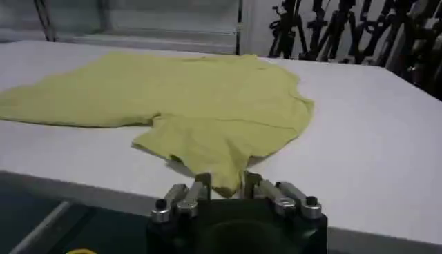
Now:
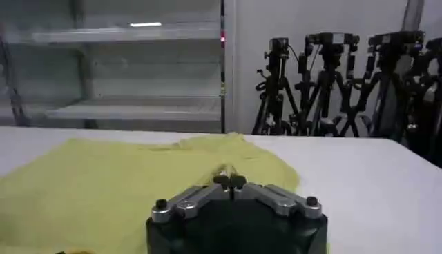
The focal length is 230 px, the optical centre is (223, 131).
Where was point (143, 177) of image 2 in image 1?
[179, 74]
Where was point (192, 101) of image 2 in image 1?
[207, 36]
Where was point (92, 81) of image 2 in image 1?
[110, 11]
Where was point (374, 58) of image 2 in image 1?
[392, 0]
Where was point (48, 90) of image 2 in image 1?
[72, 17]
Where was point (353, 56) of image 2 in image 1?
out of view
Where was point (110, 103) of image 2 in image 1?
[129, 34]
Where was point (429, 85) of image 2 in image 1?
[439, 32]
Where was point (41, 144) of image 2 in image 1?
[89, 54]
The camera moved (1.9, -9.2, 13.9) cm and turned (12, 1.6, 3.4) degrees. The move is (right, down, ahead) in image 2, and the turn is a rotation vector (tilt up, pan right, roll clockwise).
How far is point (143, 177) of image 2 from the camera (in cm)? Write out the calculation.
Same point in image 1: (179, 74)
Lens distortion: small
With the camera's turn undone = (179, 74) rotated by (-12, -1.6, -3.4) degrees = (172, 126)
Disparity in y = 126 - 177 = -51 px
Pixels from centre = 126 - 131 = -5 px
Depth = (focal length * move down - pixels from centre * move ahead) / disparity = (230 * (-9.2) - (-5) * 13.9) / (-51) = (-2116 - (-69.5)) / (-51) = -2046.5 / (-51) = 40.1 cm
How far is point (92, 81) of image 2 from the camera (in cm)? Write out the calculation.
Same point in image 1: (110, 11)
Lens distortion: small
With the camera's turn undone = (110, 11) rotated by (-12, -1.6, -3.4) degrees = (106, 72)
Disparity in x = 106 - 92 = 14 px
Pixels from centre = 106 - 223 = -117 px
Depth = (focal length * move right - pixels from centre * move ahead) / disparity = (230 * 1.9 - (-117) * 13.9) / 14 = (437 - (-1626.3)) / 14 = 2063.3 / 14 = 147.4 cm
